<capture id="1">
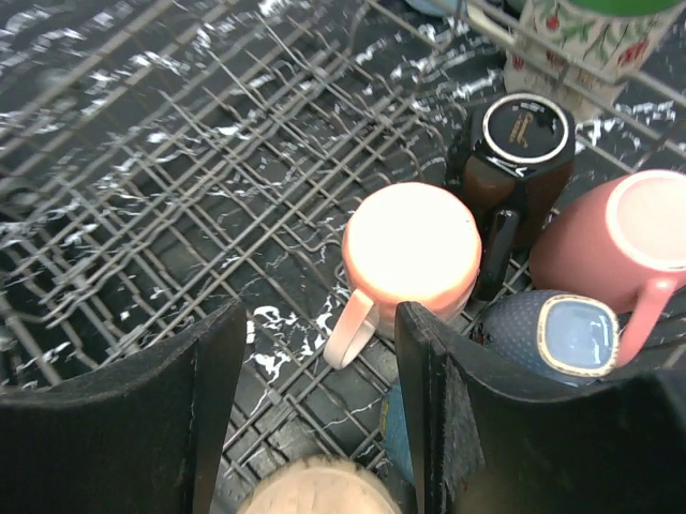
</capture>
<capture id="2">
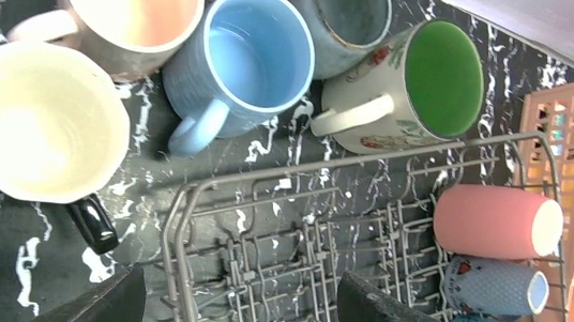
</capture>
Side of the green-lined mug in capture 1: right.
